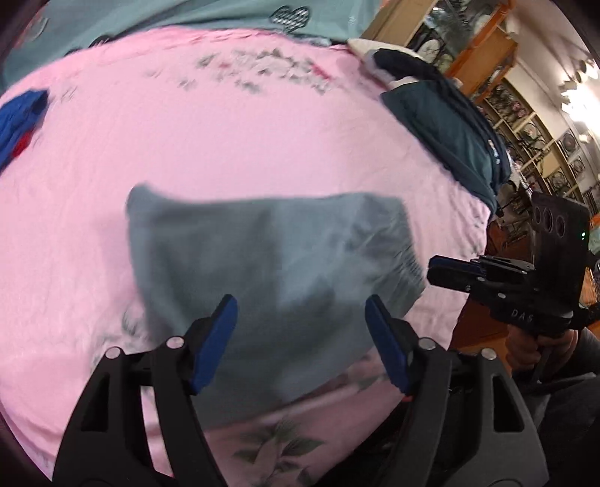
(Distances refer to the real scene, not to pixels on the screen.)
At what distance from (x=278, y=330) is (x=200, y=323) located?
8.2 cm

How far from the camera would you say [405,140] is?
0.484 metres

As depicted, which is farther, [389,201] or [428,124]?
[428,124]

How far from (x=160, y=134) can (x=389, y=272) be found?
11.89 inches

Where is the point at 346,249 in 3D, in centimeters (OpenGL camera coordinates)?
(4.2, -1.0, -20.6)

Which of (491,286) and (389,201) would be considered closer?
(491,286)

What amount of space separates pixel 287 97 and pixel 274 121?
0.292ft

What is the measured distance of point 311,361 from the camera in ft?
0.507

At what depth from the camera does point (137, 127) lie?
0.214 m

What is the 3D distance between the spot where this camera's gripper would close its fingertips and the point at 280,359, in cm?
5.8

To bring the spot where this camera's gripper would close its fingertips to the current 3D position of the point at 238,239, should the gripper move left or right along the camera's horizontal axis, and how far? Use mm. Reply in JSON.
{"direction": "left", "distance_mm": 46}

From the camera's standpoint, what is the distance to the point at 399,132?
493mm

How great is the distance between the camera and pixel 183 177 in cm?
21.4

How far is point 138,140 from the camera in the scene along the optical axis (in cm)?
20.9

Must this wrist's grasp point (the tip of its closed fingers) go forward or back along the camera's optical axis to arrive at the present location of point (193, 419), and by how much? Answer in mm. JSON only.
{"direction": "back", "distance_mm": 89}

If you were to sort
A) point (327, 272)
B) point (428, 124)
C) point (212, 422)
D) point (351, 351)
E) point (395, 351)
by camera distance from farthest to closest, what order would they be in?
point (428, 124)
point (327, 272)
point (351, 351)
point (212, 422)
point (395, 351)

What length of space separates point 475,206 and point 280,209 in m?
0.497

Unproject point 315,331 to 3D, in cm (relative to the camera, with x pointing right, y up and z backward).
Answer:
(1.2, -7.1, -16.6)

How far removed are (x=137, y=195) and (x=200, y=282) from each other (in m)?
0.095

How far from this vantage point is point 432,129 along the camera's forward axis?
0.526m

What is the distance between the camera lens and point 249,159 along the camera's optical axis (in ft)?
0.839

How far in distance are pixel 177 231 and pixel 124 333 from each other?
97 mm

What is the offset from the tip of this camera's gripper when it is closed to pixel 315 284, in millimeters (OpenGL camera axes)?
(12, -2, -50)

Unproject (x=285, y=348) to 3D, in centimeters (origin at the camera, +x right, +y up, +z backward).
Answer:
(-1.0, -8.1, -15.4)

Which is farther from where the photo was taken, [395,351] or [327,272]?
[327,272]

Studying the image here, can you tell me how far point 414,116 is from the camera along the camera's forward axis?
1.829ft

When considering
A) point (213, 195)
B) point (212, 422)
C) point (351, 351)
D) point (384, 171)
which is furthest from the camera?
point (384, 171)
